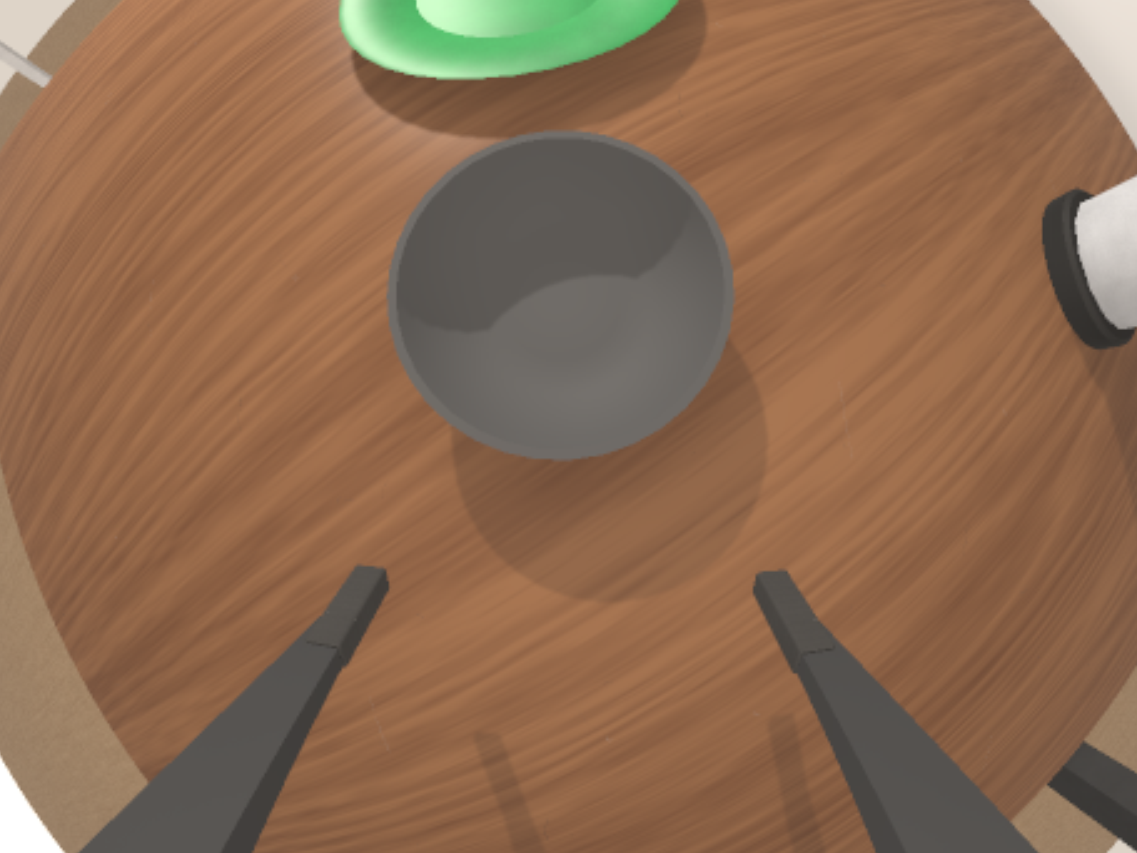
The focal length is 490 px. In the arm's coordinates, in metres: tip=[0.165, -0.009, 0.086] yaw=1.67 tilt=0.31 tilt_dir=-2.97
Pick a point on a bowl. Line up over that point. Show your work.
Bowl: pixel (559, 295)
Going straight down, the gripper lands at: (574, 551)
Offset right in the image ≈ -0.006 m
Offset up in the image ≈ 0.087 m
Image right, in the arm's axes = (cos(yaw), sin(yaw)) = (cos(1.67), sin(1.67)) = (-0.099, 0.995)
Image up, in the arm's axes = (-sin(yaw), cos(yaw)) = (-0.995, -0.099)
Move = offset right · image right + offset up · image up = -0.006 · (-0.099, 0.995) + 0.087 · (-0.995, -0.099) = (-0.086, -0.015) m
Target = tip + move = (0.165, -0.009) + (-0.086, -0.015) = (0.079, -0.024) m
Length of the move = √((-0.086)² + (-0.015)²) = 0.087 m
Lined up to begin with (within 0.02 m)? 0.087 ≥ 0.02, so no
